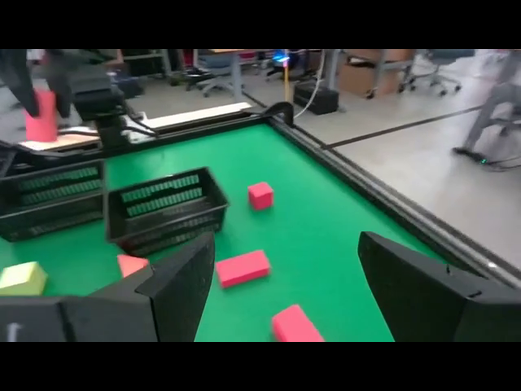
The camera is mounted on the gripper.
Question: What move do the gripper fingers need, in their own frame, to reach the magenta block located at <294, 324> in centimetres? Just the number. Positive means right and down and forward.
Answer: 1.9, 13.8, 8.8

